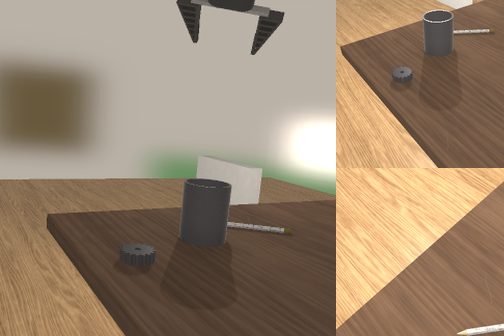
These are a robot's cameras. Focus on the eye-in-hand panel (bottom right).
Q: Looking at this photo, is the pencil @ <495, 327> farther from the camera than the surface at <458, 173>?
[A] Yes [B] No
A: B
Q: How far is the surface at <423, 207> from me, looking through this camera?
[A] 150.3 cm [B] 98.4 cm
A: A
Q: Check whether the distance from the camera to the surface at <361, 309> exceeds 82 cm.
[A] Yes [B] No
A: B
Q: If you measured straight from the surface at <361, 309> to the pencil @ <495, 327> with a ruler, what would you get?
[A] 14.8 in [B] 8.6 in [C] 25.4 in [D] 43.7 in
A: B
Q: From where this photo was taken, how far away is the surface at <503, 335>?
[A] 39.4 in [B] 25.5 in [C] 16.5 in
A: C
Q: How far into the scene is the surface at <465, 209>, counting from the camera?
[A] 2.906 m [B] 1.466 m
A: B
